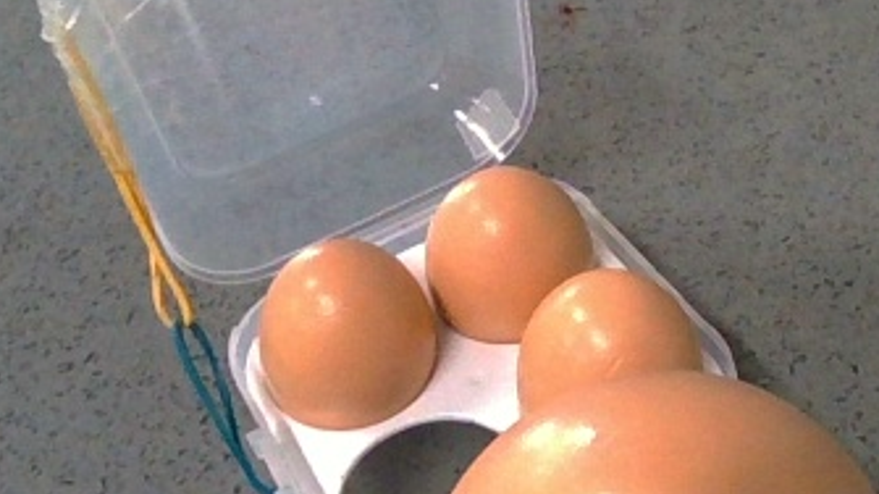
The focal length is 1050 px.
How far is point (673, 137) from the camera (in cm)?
34.6
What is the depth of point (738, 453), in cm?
8.4
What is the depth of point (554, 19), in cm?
40.4
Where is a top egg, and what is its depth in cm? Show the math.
Position in the image: (507, 235)
Edge pixels: (441, 310), (560, 187)
Apparent size = √((560 − 441)² + (310 − 187)²) = 171 px
Real size ≈ 4.1 cm
Depth = focal length × real size ÷ apparent size = 1050 × 4.1 ÷ 171 = 25.2 cm
